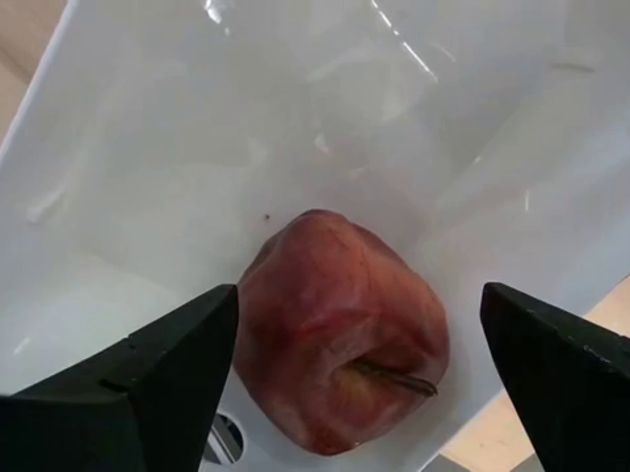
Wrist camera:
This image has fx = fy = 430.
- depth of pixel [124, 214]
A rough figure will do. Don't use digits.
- sixteen centimetres
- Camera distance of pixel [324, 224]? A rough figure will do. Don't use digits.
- twelve centimetres
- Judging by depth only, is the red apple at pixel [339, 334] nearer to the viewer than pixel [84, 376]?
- no
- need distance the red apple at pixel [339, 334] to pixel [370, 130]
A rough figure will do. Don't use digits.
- eight centimetres
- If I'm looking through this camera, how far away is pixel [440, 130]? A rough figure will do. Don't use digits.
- sixteen centimetres
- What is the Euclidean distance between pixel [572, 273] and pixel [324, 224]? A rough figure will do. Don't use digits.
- seven centimetres
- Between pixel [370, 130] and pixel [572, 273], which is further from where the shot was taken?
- pixel [370, 130]
